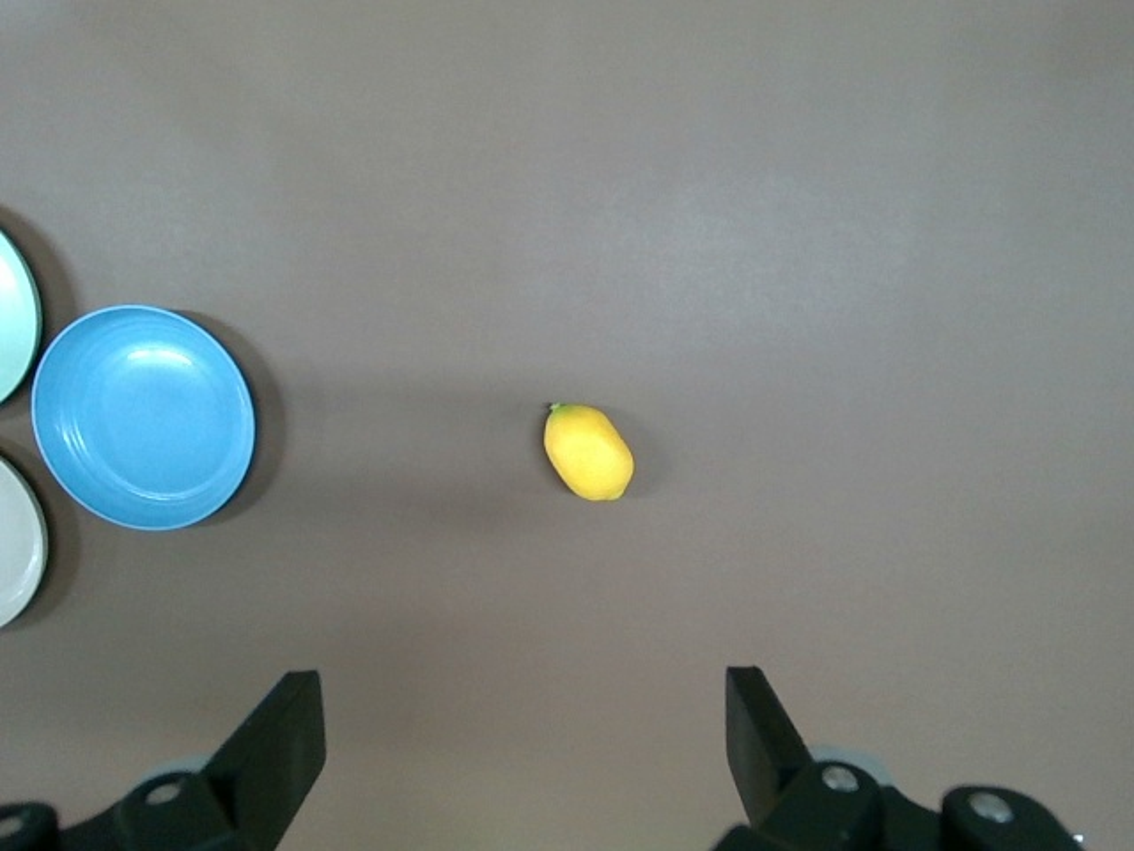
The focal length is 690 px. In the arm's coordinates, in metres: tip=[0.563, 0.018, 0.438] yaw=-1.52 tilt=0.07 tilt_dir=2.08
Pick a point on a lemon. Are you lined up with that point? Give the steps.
Lemon: at (589, 452)
Spot straight below the gripper: (585, 431)
Gap right in the image ≈ 0.003 m
Gap up in the image ≈ -0.016 m
Image right, in the arm's axes = (cos(yaw), sin(yaw)) = (cos(-1.52), sin(-1.52)) = (0.051, -0.999)
Image up, in the arm's axes = (-sin(yaw), cos(yaw)) = (0.999, 0.051)
Move = gap right · image right + gap up · image up = 0.003 · (0.051, -0.999) + (-0.016) · (0.999, 0.051) = (-0.016, -0.004) m
Goal = tip + move = (0.563, 0.018) + (-0.016, -0.004) = (0.547, 0.014) m
Length of the move = √((-0.016)² + (-0.004)²) = 0.016 m
Lined up (within 0.02 m)? 0.016 < 0.02, so yes
